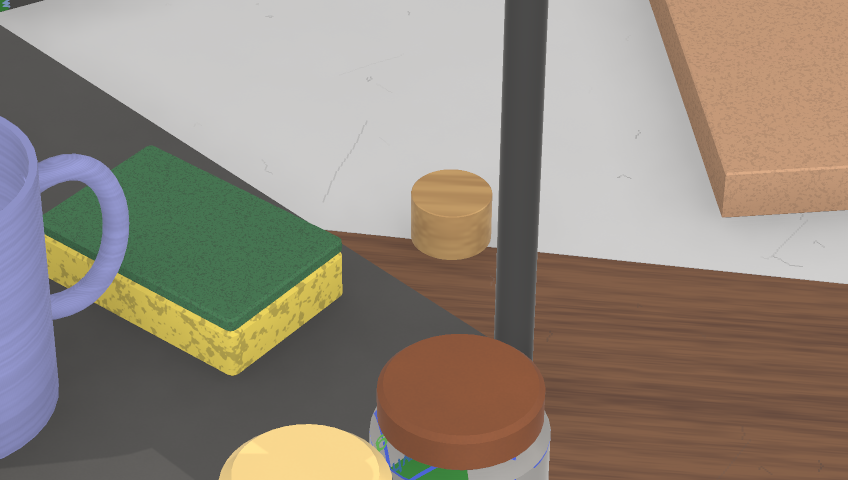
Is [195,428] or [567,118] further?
[567,118]

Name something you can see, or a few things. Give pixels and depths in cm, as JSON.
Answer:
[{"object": "sponge", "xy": [200, 260], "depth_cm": 104.3}, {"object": "jar", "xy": [462, 412], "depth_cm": 87.3}]

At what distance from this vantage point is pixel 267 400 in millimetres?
1022

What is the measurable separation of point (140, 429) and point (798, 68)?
14.18 inches

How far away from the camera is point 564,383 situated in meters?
1.057

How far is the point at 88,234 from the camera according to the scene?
3.465 feet

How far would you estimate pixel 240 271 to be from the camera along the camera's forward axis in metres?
1.038

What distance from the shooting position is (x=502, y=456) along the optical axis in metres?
0.872

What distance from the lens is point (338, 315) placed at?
41.86 inches

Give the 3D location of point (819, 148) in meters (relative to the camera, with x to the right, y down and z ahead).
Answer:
(0.168, -0.039, 1.144)

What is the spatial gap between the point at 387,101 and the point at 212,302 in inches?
8.54

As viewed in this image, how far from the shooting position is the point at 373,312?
1065mm

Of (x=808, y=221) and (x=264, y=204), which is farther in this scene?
(x=808, y=221)

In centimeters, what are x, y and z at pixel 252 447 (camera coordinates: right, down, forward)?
(-5.3, 6.4, 82.5)

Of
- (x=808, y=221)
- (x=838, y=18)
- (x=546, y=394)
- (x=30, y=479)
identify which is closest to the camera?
(x=30, y=479)

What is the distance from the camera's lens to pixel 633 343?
1077 millimetres

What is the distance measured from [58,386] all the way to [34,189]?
0.332 feet

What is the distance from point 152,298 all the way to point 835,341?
0.273m
